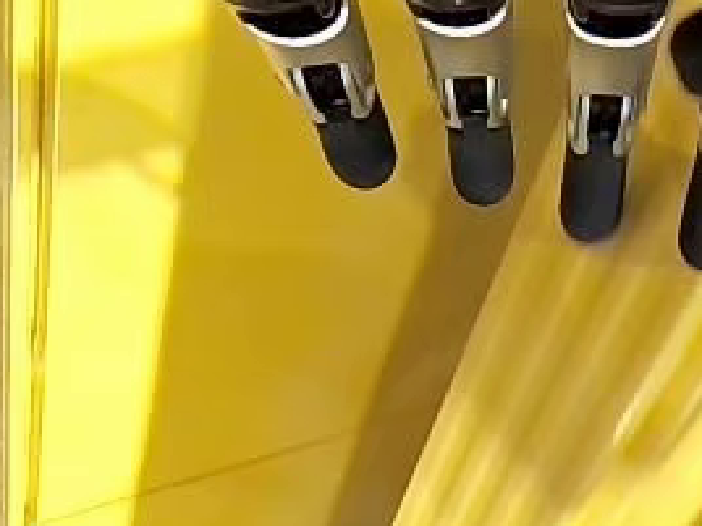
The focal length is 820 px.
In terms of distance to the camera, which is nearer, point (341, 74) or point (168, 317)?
point (341, 74)

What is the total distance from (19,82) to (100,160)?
0.206 ft

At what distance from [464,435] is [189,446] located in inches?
20.00

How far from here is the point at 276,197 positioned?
0.574m

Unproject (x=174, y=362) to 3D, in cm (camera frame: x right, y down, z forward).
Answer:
(-12.0, 7.2, 61.1)

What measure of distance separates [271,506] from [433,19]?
703mm

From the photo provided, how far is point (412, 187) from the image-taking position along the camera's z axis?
63.6 centimetres

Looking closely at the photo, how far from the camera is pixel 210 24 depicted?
485mm

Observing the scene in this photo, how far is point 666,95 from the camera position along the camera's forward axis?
141mm

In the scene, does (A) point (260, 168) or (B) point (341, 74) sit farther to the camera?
(A) point (260, 168)

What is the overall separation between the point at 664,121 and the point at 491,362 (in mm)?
66

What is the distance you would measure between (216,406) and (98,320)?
134mm

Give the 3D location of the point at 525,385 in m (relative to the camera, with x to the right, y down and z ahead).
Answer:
(0.037, 0.027, 0.172)

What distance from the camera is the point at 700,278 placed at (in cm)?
13.7

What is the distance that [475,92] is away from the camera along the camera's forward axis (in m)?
0.135

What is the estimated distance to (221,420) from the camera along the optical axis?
67.0cm

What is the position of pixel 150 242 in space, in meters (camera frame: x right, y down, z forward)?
(-0.118, -0.010, 0.546)

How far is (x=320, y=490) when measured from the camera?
2.617 feet

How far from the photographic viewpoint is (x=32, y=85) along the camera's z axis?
0.459 meters
